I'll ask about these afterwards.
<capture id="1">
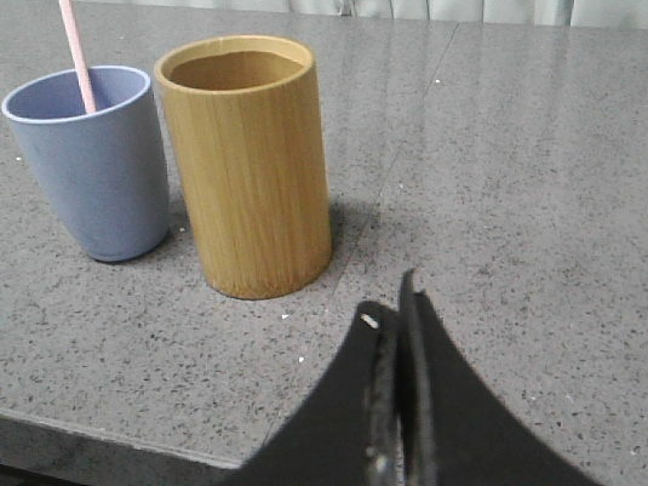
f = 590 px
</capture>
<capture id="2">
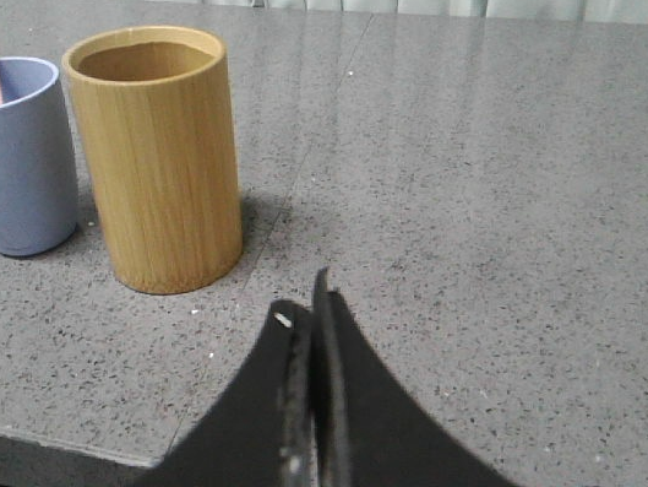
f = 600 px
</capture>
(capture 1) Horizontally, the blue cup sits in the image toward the left.
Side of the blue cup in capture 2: left.
